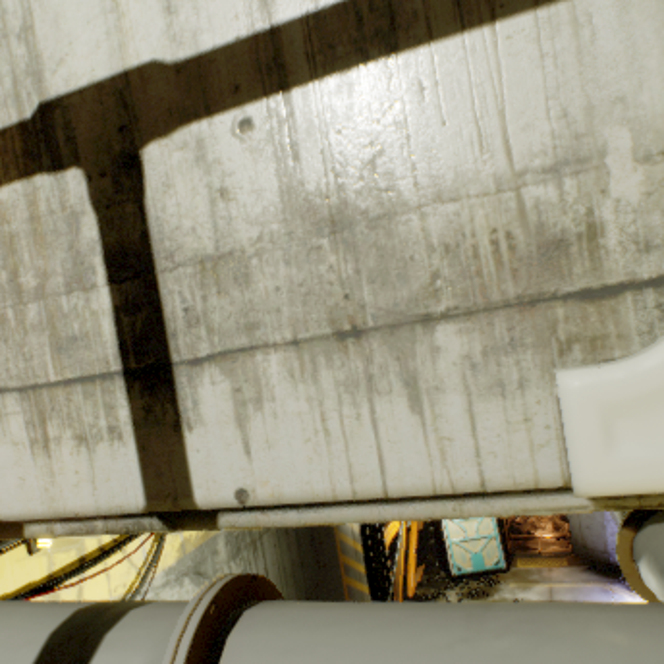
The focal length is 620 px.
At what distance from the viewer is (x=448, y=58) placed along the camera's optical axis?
1617 mm

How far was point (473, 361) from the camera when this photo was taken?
162 centimetres

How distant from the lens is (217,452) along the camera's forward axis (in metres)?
1.86

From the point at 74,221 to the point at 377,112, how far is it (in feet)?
3.40

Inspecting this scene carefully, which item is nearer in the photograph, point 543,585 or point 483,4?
point 483,4

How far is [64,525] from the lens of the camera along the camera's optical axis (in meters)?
2.19

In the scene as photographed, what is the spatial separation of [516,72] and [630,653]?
1296mm

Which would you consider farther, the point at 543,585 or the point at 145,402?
the point at 543,585

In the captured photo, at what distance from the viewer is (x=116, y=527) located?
211 centimetres

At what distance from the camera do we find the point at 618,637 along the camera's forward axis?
1153 mm

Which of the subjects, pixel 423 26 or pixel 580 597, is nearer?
pixel 423 26

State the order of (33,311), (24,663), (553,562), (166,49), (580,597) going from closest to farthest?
1. (24,663)
2. (166,49)
3. (33,311)
4. (580,597)
5. (553,562)

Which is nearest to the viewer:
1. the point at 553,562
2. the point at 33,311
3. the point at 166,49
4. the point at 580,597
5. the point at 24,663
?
the point at 24,663

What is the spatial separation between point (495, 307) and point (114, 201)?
3.96 feet

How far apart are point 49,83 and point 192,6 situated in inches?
21.9

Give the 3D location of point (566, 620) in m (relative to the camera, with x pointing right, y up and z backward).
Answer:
(0.46, -0.58, -1.23)

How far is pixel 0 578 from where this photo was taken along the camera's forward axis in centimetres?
496

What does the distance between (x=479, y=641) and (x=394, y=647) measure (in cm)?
17

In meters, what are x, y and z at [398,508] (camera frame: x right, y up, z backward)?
(0.19, -0.52, -1.80)

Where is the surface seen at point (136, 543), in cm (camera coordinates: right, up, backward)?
(-219, -237, -665)

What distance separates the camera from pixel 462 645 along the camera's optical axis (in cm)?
121

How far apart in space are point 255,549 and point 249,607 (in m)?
8.17

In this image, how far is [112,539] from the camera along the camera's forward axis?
6.31 m
